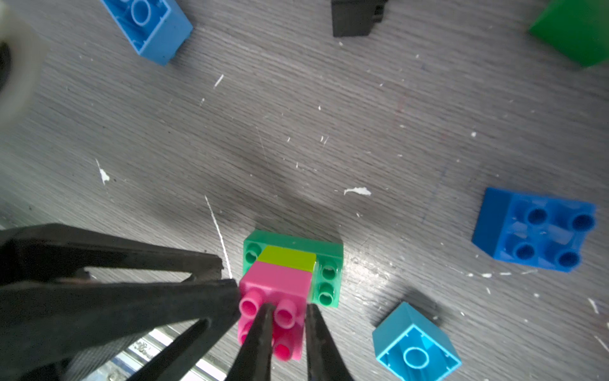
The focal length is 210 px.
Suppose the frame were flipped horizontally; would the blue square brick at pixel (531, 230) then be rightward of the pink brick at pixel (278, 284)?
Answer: no
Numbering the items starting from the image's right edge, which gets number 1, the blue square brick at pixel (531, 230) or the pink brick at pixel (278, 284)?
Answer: the blue square brick
